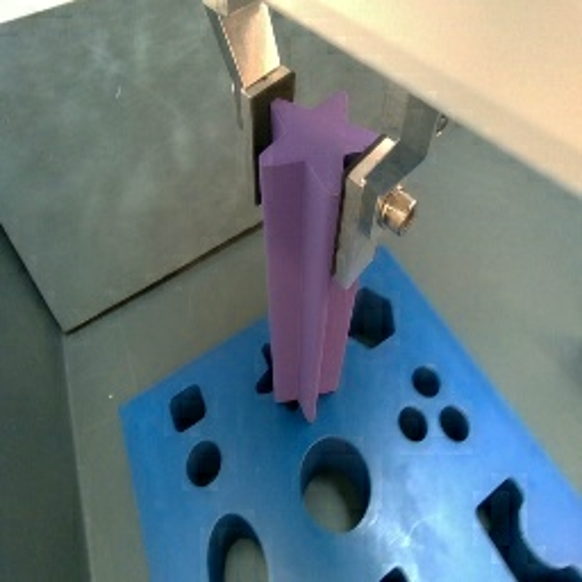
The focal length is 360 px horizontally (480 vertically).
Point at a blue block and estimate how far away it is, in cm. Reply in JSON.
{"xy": [453, 483], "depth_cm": 21.2}
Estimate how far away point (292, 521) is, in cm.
20.8
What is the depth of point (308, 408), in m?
0.209
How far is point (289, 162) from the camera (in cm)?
12.3
